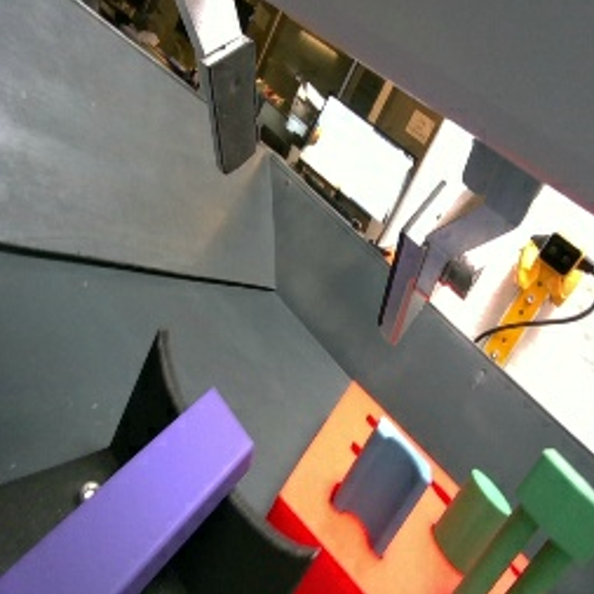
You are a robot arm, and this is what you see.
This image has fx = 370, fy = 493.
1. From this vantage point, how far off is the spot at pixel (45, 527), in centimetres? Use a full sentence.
The z-distance from the camera to the spot at pixel (45, 527) is 16.7 centimetres.
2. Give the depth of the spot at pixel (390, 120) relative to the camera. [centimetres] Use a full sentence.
The estimated depth of the spot at pixel (390, 120) from the camera is 459.1 centimetres.
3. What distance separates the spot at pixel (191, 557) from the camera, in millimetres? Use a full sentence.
The range from the camera to the spot at pixel (191, 557) is 186 millimetres.
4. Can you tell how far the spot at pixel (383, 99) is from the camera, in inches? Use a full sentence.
The depth of the spot at pixel (383, 99) is 173.0 inches.
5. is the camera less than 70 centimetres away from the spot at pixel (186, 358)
Yes
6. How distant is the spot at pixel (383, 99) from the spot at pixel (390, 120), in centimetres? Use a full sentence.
Measured point to point, the spot at pixel (390, 120) and the spot at pixel (383, 99) are 26.7 centimetres apart.
